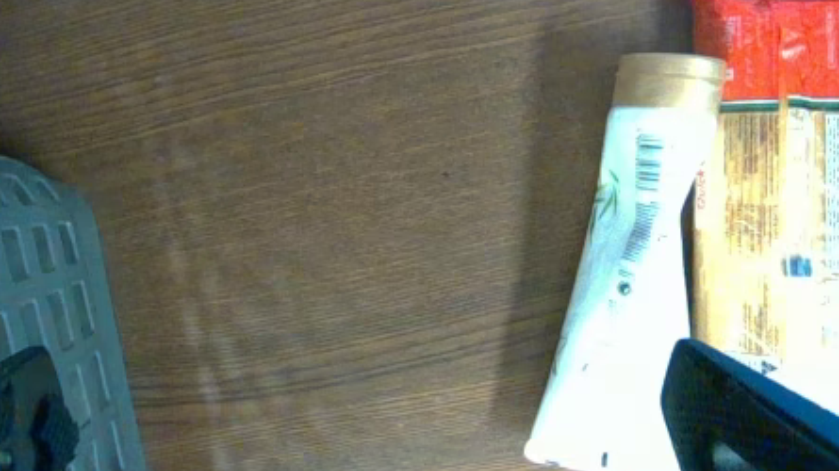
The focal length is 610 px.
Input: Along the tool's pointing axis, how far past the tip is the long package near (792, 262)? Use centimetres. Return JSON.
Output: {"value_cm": 16.6}
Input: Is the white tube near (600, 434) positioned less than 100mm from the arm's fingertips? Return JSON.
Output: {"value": false}
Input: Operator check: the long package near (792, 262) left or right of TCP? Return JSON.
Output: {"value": "right"}
